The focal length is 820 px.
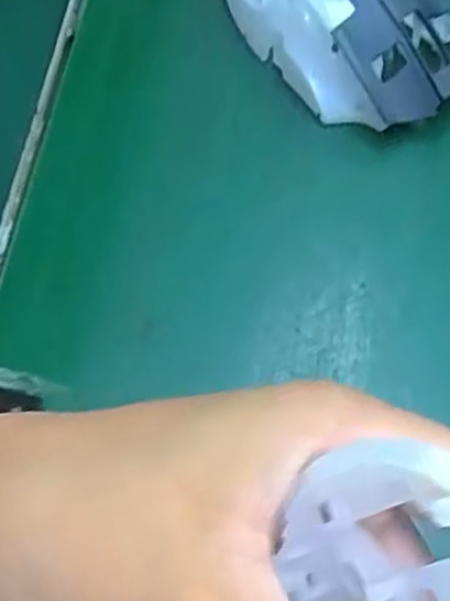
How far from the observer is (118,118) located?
34.4cm

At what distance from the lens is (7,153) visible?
0.32 meters

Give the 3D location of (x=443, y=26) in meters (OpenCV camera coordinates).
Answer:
(0.083, -0.102, 0.319)

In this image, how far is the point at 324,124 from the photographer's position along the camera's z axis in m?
0.33

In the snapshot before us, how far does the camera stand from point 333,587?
15.7 centimetres

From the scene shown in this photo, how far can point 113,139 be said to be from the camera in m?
0.34

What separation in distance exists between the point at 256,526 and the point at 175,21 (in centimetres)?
27.4

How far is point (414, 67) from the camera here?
312 millimetres

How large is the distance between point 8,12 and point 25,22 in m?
0.01

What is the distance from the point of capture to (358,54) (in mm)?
314

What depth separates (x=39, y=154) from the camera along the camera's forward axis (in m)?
0.33

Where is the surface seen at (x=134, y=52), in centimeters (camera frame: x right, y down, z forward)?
(-3.7, -10.2, 35.9)

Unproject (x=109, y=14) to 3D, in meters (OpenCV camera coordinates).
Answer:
(-0.049, -0.120, 0.370)

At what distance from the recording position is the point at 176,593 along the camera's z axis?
0.13m

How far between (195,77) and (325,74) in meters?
0.06

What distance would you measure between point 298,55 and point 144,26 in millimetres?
79
